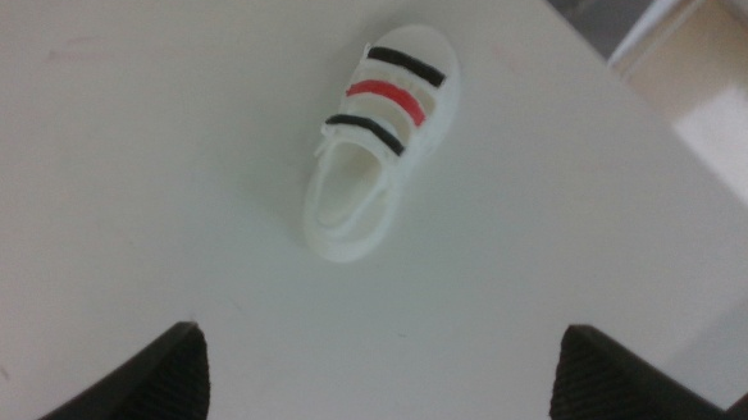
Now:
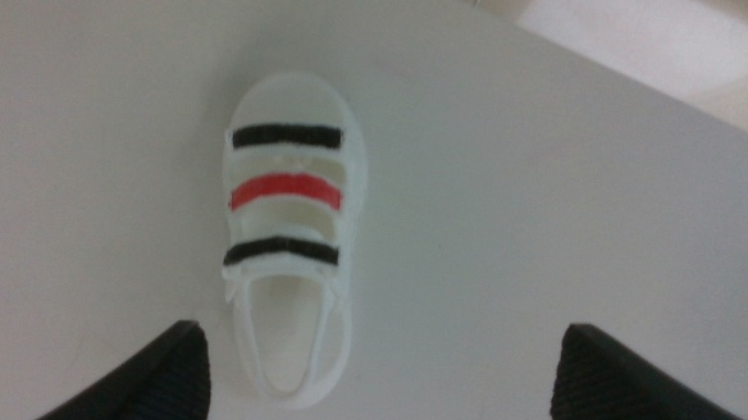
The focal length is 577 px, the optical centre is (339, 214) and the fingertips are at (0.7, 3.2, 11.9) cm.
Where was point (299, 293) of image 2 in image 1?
[363, 177]
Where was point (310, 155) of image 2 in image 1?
[416, 83]
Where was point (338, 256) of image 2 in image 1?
[403, 152]
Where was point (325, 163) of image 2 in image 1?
[424, 94]
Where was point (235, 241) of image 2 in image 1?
[340, 112]
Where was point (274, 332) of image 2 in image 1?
[336, 193]
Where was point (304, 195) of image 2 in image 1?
[399, 104]
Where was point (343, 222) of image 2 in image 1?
[417, 137]
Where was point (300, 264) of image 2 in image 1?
[375, 143]
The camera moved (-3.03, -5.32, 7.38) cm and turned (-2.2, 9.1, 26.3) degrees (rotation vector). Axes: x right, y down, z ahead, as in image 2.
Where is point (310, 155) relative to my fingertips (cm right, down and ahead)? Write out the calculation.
Match in image 1: (416, 83)
Lens distortion: small
Without the rotation = (416, 83) rotated by (2.2, -9.1, -26.3) degrees = (256, 60)
Parallax in y = 60 − 155 = -95 px
Pixels from centre = 60 − 214 = -154 px
Depth = (focal length × move down − pixels from centre × move ahead) ÷ parallax = (577 × (-5.32) − (-154) × 7.38) ÷ (-95) = (-3069.64 − (-1136.52)) ÷ (-95) = -1933.12 ÷ (-95) = 20.3 cm
Right of the camera = (x − centre x) × depth ÷ focal length = (310 − 339) × 20.3 ÷ 577 = -1.0 cm
Down from the camera = (y − centre y) × depth ÷ focal length = (155 − 214) × 20.3 ÷ 577 = -2.1 cm
Offset = (right, down, depth) − fingertips = (-1.0, -2.1, 20.3) − (0.7, 3.2, 11.9) = (-1.7, -5.3, 8.4) cm
Between the fingers? no
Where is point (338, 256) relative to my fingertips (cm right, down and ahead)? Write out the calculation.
Match in image 1: (403, 152)
Lens distortion: small
Without the rotation = (403, 152) rotated by (2.2, -9.1, -26.3) degrees = (275, 129)
Parallax in y = 129 − 256 = -127 px
Pixels from centre = 129 − 214 = -85 px
Depth = (focal length × move down − pixels from centre × move ahead) ÷ parallax = (577 × (-5.32) − (-85) × 7.38) ÷ (-127) = (-3069.64 − (-627.3)) ÷ (-127) = -2442.34 ÷ (-127) = 19.2 cm
Right of the camera = (x − centre x) × depth ÷ focal length = (338 − 339) × 19.2 ÷ 577 = 0.0 cm
Down from the camera = (y − centre y) × depth ÷ focal length = (256 − 214) × 19.2 ÷ 577 = 1.4 cm
Offset = (right, down, depth) − fingertips = (0.0, 1.4, 19.2) − (0.7, 3.2, 11.9) = (-0.7, -1.8, 7.3) cm
Between the fingers? no
